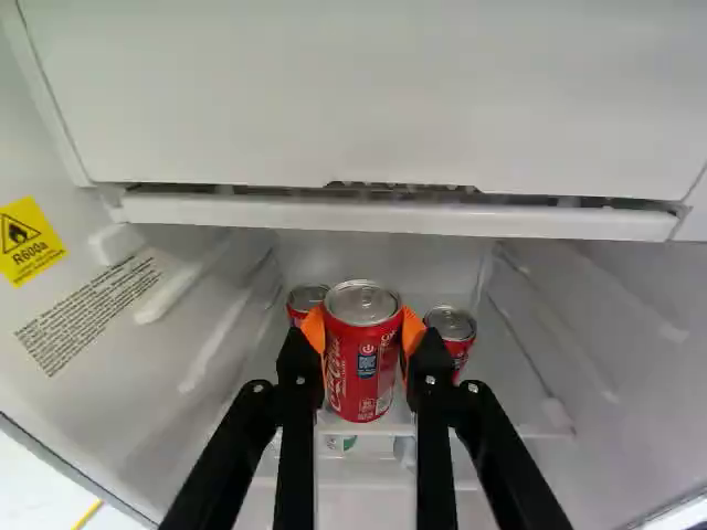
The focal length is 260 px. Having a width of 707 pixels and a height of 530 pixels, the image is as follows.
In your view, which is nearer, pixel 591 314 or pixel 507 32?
pixel 507 32

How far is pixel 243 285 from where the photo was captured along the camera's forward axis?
34.4 centimetres

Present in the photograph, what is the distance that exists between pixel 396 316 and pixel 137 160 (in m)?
0.15

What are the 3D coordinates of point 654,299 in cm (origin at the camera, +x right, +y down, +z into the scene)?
(23.5, 1.8, 20.8)

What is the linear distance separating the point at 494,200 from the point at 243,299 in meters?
0.31

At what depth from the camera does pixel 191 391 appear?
0.807ft

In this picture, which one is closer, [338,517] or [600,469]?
[600,469]

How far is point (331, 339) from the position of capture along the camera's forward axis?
0.15m

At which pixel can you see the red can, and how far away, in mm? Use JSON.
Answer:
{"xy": [365, 370], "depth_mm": 148}

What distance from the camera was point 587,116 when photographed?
0.12 meters

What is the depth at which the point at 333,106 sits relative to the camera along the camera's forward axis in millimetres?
117

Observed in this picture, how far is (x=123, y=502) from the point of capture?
19.2cm

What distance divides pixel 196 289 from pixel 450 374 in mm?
238

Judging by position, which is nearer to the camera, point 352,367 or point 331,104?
point 331,104

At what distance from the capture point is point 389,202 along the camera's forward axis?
0.499ft

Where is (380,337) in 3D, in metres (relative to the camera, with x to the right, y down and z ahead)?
(0.008, 0.032, 0.141)

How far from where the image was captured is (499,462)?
0.09 meters

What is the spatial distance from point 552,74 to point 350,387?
0.595 ft
